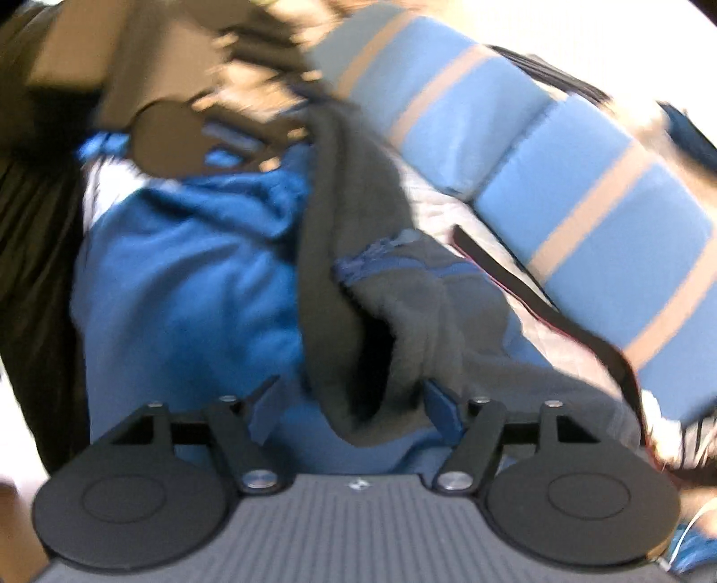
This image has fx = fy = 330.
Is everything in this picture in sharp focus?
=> No, the dark machinery at the upper left is quite blurry.
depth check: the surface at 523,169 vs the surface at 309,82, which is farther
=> The surface at 523,169
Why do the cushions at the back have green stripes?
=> Their stripes are tan, not green.
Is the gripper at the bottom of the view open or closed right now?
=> It is open, with its two fingers spread apart.
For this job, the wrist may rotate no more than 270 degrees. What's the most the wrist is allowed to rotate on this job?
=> The wrist may rotate at most 270 degrees.
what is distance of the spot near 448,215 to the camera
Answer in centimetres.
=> About 53.4 centimetres
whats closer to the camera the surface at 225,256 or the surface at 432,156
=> The surface at 225,256
